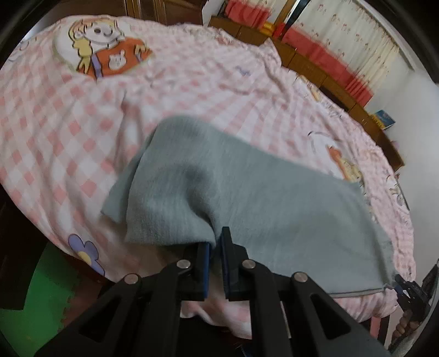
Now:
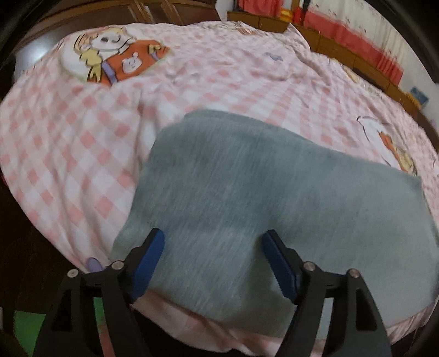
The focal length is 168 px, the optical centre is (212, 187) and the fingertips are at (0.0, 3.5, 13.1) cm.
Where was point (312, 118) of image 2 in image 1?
[264, 130]
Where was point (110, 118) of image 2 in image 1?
[96, 111]
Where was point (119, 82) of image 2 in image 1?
[104, 77]
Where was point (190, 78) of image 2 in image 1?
[166, 85]
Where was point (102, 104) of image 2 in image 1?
[89, 97]
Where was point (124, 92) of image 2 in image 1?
[110, 88]
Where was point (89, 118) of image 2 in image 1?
[76, 107]
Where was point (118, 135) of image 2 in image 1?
[103, 128]
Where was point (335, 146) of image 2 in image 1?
[280, 155]
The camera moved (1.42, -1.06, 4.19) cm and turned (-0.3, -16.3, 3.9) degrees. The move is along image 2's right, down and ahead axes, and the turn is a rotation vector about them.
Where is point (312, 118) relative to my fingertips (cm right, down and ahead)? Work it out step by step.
In image 1: (264, 130)
Lens distortion: too large to triangulate
Depth by eye ≈ 21.0 cm
Right of the camera ≈ 15.3 cm
Down from the camera ≈ -10.7 cm
From the fingertips = (right, down, depth) − fingertips = (15.3, -10.7, 21.0) − (0.0, 3.5, 13.1) = (15.3, -14.2, 7.9) cm
Between the fingers? no
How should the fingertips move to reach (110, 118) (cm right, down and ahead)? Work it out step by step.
In image 1: (96, 111)
Lens distortion: too large to triangulate
Depth by eye ≈ 16.0 cm
Right of the camera ≈ -12.0 cm
Down from the camera ≈ -8.1 cm
From the fingertips = (right, down, depth) − fingertips = (-12.0, -8.1, 16.0) − (0.0, 3.5, 13.1) = (-12.0, -11.6, 2.9) cm
Between the fingers? no
